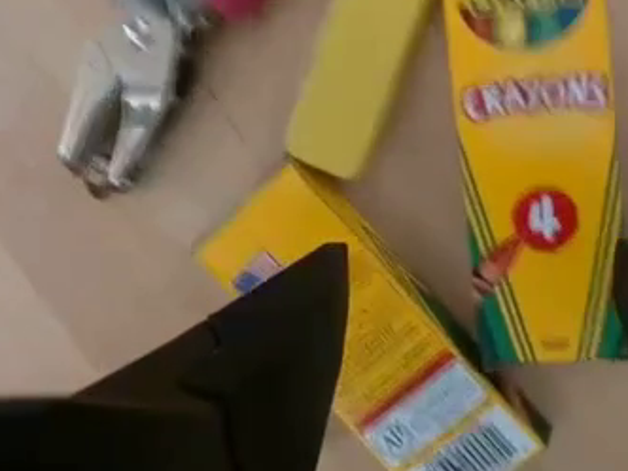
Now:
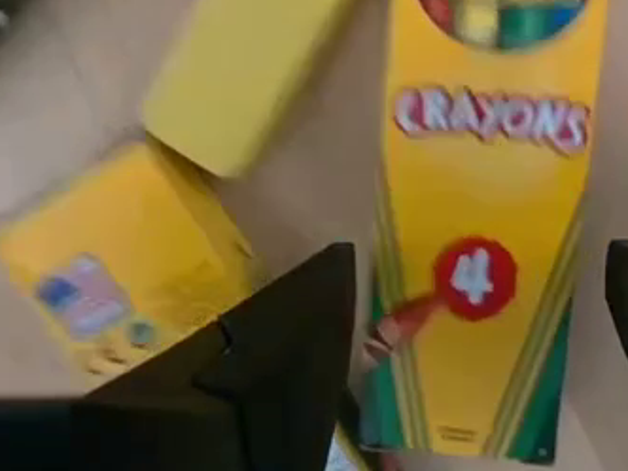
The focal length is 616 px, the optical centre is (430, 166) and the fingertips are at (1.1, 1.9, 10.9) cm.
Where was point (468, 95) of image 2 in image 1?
[514, 84]
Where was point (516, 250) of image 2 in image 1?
[573, 192]
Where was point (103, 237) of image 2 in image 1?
[272, 236]
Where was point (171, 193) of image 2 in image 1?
[314, 196]
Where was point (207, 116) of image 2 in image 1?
[331, 137]
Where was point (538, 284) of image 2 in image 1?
[595, 215]
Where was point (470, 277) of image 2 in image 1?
[541, 219]
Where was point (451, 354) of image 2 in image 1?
[538, 281]
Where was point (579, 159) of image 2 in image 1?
[607, 114]
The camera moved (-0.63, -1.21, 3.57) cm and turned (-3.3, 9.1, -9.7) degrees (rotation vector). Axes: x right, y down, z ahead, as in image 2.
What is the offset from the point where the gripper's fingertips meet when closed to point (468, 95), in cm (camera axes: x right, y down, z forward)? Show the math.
In image 1: (514, 84)
Lens distortion: small
Without the rotation = (514, 84) rotated by (3.3, -9.1, 9.7) degrees = (432, 56)
Parallax in y = 56 − 95 = -39 px
Pixels from centre = 56 − 166 = -110 px
Depth = (focal length × move down − pixels from centre × move ahead) ÷ parallax = (616 × (-1.21) − (-110) × 3.57) ÷ (-39) = (-745.36 − (-392.7)) ÷ (-39) = -352.66 ÷ (-39) = 9.0 cm
Right of the camera = (x − centre x) × depth ÷ focal length = (468 − 430) × 9.0 ÷ 616 = 0.6 cm
Down from the camera = (y − centre y) × depth ÷ focal length = (95 − 166) × 9.0 ÷ 616 = -1.0 cm
Offset = (right, down, depth) − fingertips = (0.6, -1.0, 9.0) − (1.1, 1.9, 10.9) = (-0.5, -2.9, -1.9) cm
Is that point where the fingertips would close? no
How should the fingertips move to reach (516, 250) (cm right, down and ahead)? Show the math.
In image 1: (573, 192)
Lens distortion: small
Without the rotation = (573, 192) rotated by (3.3, -9.1, 9.7) degrees = (470, 171)
Parallax in y = 171 − 250 = -79 px
Pixels from centre = 171 − 166 = 5 px
Depth = (focal length × move down − pixels from centre × move ahead) ÷ parallax = (616 × (-1.21) − 5 × 3.57) ÷ (-79) = (-745.36 − 17.85) ÷ (-79) = -763.21 ÷ (-79) = 9.7 cm
Right of the camera = (x − centre x) × depth ÷ focal length = (516 − 430) × 9.7 ÷ 616 = 1.4 cm
Down from the camera = (y − centre y) × depth ÷ focal length = (250 − 166) × 9.7 ÷ 616 = 1.3 cm
Offset = (right, down, depth) − fingertips = (1.4, 1.3, 9.7) − (1.1, 1.9, 10.9) = (0.3, -0.6, -1.2) cm
Is that point where the fingertips would close? yes
